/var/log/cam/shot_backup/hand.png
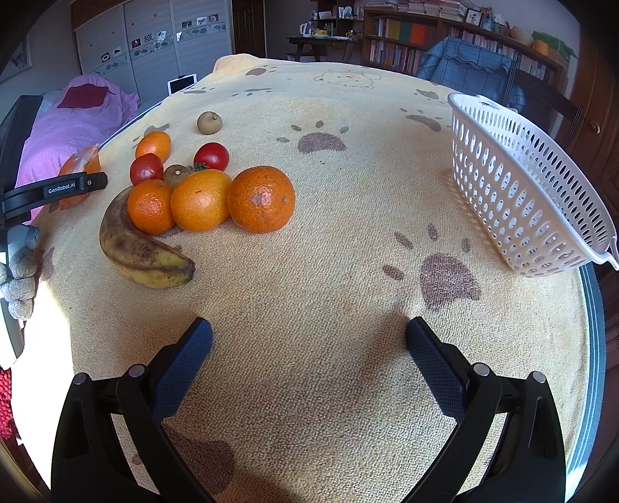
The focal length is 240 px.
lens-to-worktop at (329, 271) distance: 12.8 centimetres
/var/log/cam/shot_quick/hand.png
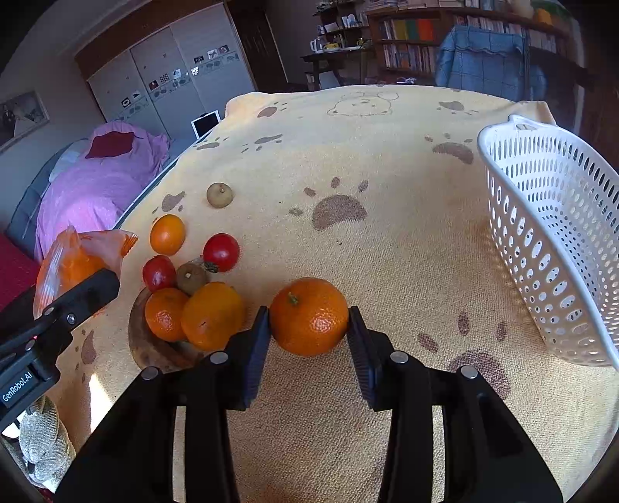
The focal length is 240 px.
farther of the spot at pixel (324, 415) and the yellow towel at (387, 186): The yellow towel at (387, 186)
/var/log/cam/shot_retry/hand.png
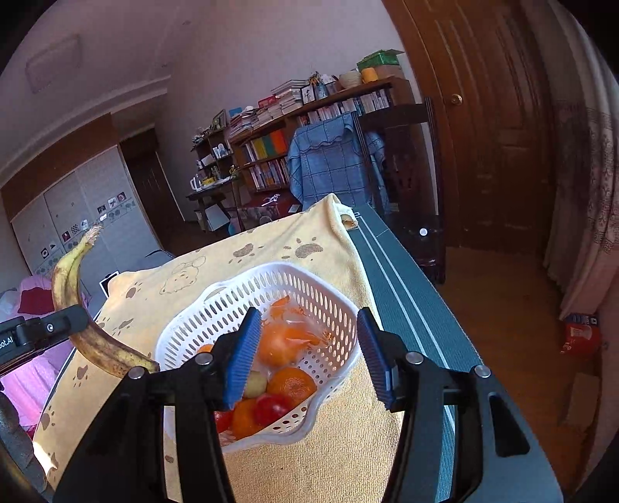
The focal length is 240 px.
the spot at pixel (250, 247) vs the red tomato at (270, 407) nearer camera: The red tomato at (270, 407)
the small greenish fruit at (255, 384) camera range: 16.3 centimetres
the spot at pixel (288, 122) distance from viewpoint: 143.4 centimetres
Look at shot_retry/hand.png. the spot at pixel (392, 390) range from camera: 6.5 centimetres
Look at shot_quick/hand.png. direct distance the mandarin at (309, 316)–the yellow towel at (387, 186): 14.0 centimetres
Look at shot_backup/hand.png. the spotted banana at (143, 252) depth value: 10.9 centimetres
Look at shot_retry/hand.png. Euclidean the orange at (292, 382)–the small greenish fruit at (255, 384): 3.1 centimetres
